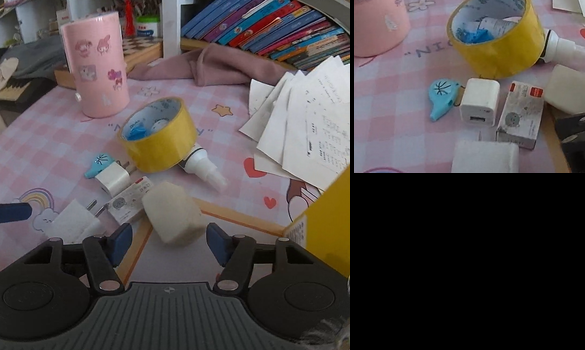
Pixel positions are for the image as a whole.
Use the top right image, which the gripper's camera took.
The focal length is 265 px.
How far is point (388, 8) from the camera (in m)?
0.251
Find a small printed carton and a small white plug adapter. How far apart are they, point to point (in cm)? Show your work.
Small printed carton: pixel (521, 113), depth ~ 20.4 cm
Small white plug adapter: pixel (479, 101), depth ~ 20.1 cm
Gap in the image plane ~ 3.4 cm
Depth gap = 20.4 - 20.1 = 0.3 cm
Distance = sqrt(gap in the image plane**2 + depth gap**2) = sqrt(3.4**2 + 0.3**2) = 3.4 cm
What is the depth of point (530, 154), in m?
0.198
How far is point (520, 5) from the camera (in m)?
0.229
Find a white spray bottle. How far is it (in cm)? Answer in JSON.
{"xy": [568, 48], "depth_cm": 23.5}
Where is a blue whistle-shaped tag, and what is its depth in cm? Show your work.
Position in the image: (441, 94)
Edges: (428, 96), (453, 104)
Size in the image = sqrt((453 - 428)**2 + (104 - 96)**2) = 26 px
Real size ~ 2.3 cm
Distance = focal length * real size / size in the image = 265 * 2.3 / 26 = 23.4 cm
